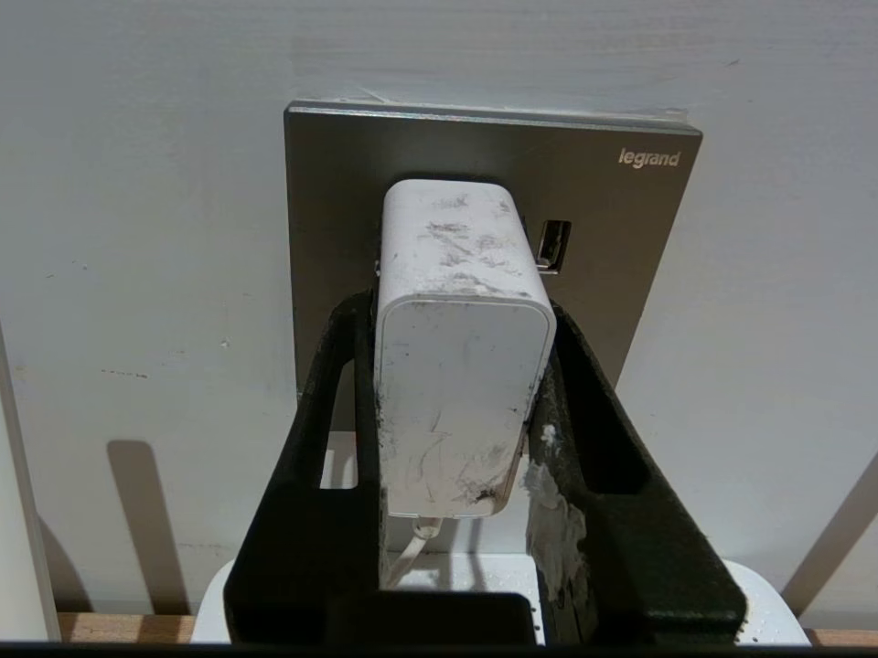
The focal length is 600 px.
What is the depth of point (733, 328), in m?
0.174
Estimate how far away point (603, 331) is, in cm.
16.0
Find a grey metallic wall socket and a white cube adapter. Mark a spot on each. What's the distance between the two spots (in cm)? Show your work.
Grey metallic wall socket: at (613, 229), depth ≈ 14.3 cm
White cube adapter: at (461, 366), depth ≈ 10.3 cm
Offset across the image ≈ 5.1 cm
Depth offset = 14.3 - 10.3 = 4.0 cm
Straight-line distance = √(offset across the image² + depth offset²) = √(5.1² + 4.0²) = 6.5 cm
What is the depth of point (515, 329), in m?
0.099
